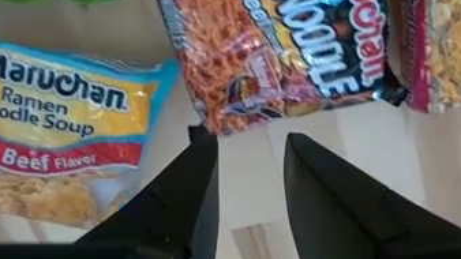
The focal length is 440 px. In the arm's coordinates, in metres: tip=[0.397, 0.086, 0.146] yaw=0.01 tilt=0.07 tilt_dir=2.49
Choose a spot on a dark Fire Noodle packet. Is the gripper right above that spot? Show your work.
Dark Fire Noodle packet: at (281, 2)
Going straight down, the gripper lands at: (248, 47)
Offset right in the image: about 0.013 m
Offset up in the image: about 0.023 m
Image right, in the arm's axes = (cos(yaw), sin(yaw)) = (cos(0.01), sin(0.01)) = (1.000, 0.010)
Image up, in the arm's axes = (-sin(yaw), cos(yaw)) = (-0.010, 1.000)
Move = offset right * image right + offset up * image up = 0.013 * (1.000, 0.010) + 0.023 * (-0.010, 1.000) = (0.013, 0.023) m
Target = tip + move = (0.397, 0.086) + (0.013, 0.023) = (0.410, 0.109) m
Distance to move = sqrt(0.013^2 + 0.023^2) = 0.026 m
Lined up (within 0.02 m)? 0.026 >= 0.02, so no
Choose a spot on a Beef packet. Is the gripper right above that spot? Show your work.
Beef packet: at (29, 124)
Going straight down, the gripper lands at: (248, 47)
Offset right in the image: about -0.117 m
Offset up in the image: about -0.048 m
Image right, in the arm's axes = (cos(yaw), sin(yaw)) = (cos(0.01), sin(0.01)) = (1.000, 0.010)
Image up, in the arm's axes = (-sin(yaw), cos(yaw)) = (-0.010, 1.000)
Move = offset right * image right + offset up * image up = -0.117 * (1.000, 0.010) + (-0.048) * (-0.010, 1.000) = (-0.117, -0.049) m
Target = tip + move = (0.397, 0.086) + (-0.117, -0.049) = (0.280, 0.037) m
Distance to move = sqrt((-0.117)^2 + (-0.049)^2) = 0.127 m
Lined up (within 0.02 m)? 0.127 >= 0.02, so no
